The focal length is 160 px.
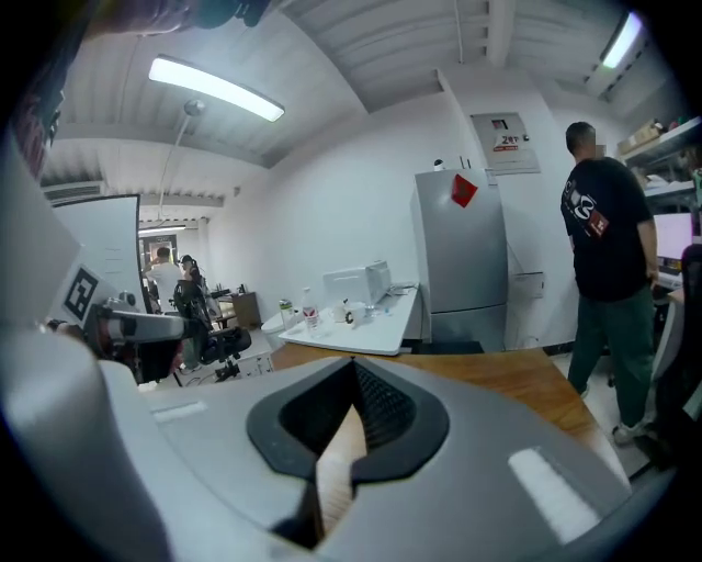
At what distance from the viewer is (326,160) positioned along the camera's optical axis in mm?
1837

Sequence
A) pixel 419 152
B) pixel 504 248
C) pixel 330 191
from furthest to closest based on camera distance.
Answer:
1. pixel 330 191
2. pixel 419 152
3. pixel 504 248

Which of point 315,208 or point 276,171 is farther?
point 276,171

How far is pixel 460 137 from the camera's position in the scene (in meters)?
1.116

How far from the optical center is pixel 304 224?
215.4 centimetres

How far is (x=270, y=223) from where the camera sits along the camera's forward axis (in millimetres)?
2508

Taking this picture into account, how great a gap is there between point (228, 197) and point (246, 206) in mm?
951

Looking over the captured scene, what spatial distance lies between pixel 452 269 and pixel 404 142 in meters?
1.405

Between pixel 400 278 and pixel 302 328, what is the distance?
3.581 feet

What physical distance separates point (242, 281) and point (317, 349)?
10.880 ft

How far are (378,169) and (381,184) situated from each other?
0.179 metres

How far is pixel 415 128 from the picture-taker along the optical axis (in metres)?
1.292

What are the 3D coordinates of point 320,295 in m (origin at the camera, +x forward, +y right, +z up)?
(2.185, -0.441, -0.249)

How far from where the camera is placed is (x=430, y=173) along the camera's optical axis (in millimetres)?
854

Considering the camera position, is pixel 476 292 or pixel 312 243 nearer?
pixel 476 292

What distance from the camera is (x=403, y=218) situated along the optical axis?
59.48 inches

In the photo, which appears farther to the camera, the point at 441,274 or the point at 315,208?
the point at 315,208

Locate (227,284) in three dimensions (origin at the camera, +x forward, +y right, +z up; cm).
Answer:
(354.2, -314.1, -18.8)

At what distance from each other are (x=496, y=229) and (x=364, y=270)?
853mm

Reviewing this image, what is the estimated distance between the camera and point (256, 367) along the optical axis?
0.386 meters

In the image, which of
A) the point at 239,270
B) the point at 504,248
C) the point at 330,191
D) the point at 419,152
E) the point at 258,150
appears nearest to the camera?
the point at 504,248

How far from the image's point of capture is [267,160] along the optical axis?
7.685 feet

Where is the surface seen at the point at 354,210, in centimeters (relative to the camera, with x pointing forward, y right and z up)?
(175.2, 1.3, 74.2)
